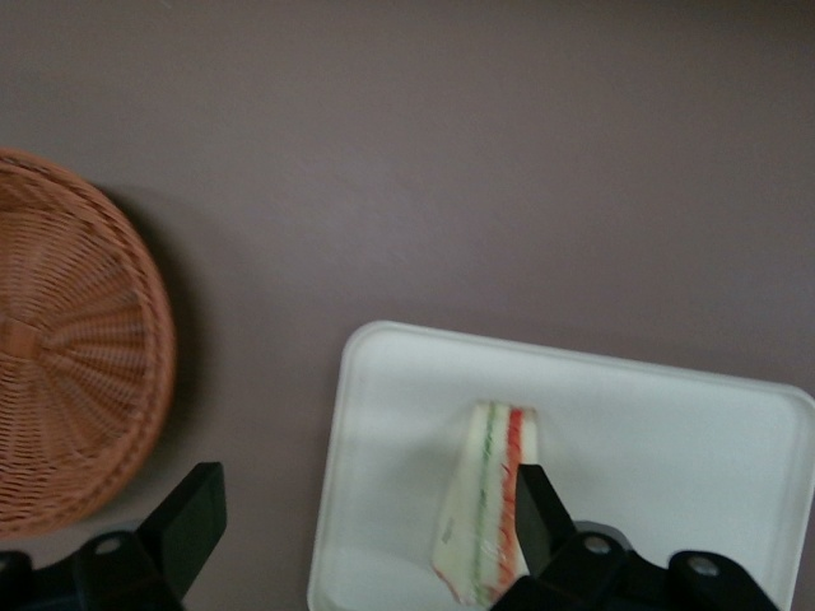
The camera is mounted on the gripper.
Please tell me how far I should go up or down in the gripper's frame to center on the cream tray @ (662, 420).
Down: 7.1 centimetres
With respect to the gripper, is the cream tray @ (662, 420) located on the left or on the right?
Right
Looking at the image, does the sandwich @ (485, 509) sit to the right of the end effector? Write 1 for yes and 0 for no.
1
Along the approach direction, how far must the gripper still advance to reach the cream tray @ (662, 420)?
21.8 centimetres
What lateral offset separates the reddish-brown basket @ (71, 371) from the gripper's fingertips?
Left: 26.5 centimetres
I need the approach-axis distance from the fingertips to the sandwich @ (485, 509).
21.7 centimetres
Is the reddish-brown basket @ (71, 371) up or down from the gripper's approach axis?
Down
